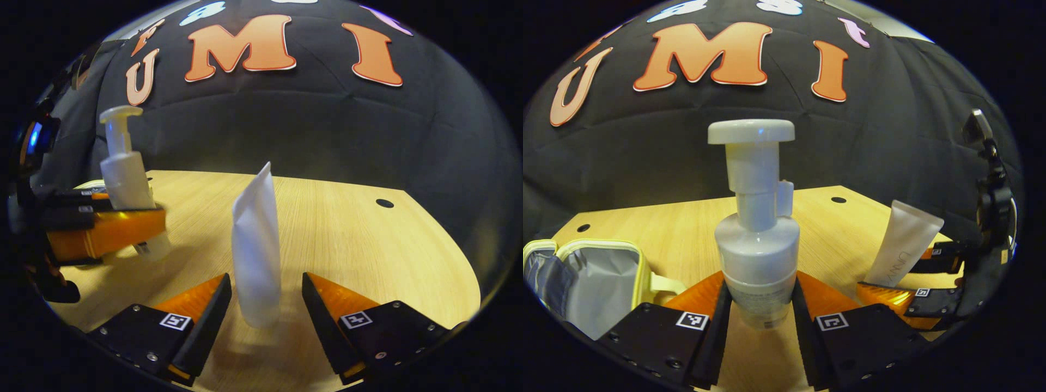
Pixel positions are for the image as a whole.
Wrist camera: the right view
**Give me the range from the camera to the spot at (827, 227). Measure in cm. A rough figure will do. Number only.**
40

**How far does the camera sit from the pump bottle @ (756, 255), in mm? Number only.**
80

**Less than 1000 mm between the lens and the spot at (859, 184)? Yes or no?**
Yes.

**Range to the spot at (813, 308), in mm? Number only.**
81

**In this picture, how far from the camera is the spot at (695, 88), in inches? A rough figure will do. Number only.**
13

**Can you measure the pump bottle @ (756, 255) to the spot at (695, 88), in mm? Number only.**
483

